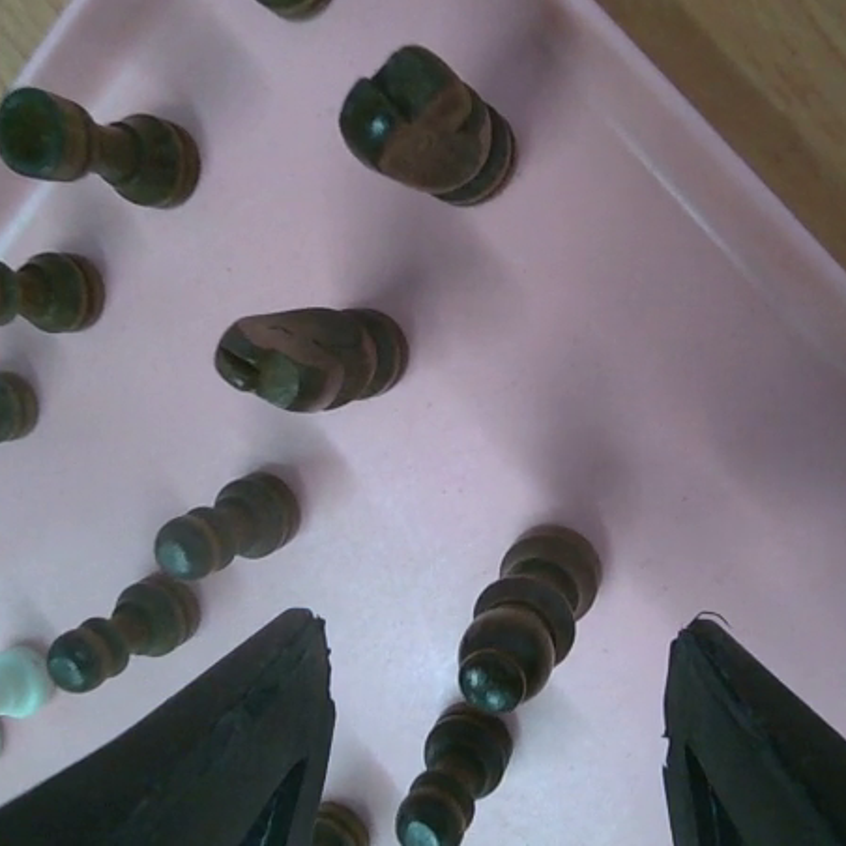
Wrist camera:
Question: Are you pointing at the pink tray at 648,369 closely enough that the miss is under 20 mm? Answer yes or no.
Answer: No

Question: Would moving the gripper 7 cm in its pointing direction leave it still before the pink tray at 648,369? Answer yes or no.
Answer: No

